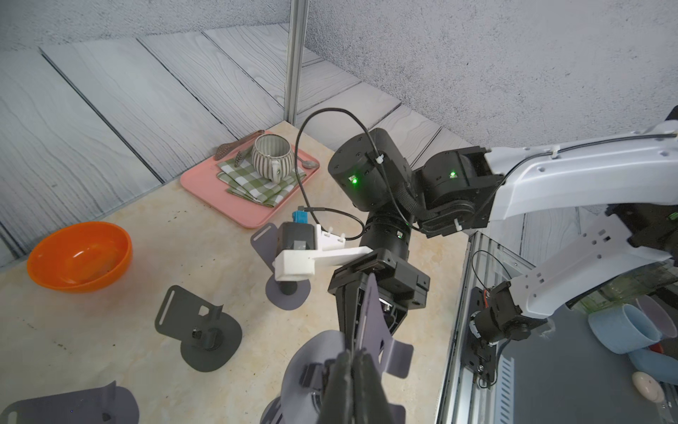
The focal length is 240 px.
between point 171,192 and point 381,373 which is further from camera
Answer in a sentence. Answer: Point 171,192 is the farther one.
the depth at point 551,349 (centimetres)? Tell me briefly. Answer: About 56.3 centimeters.
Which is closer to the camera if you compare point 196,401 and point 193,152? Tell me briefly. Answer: Closer: point 196,401
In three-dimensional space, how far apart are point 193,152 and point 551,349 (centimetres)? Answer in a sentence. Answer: I get 96.1 centimeters.
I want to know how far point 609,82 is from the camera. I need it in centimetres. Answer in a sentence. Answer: Its depth is about 44.5 centimeters.
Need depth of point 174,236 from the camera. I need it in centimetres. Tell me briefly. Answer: 46.3 centimeters from the camera.
